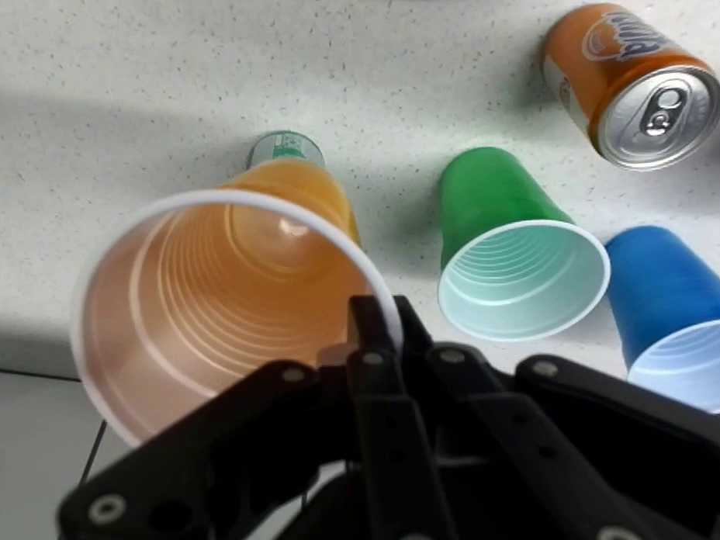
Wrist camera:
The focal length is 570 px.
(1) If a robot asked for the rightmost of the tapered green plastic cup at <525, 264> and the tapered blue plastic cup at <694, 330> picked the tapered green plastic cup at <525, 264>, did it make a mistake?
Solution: Yes.
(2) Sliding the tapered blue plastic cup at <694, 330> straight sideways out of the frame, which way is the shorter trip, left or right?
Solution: Right.
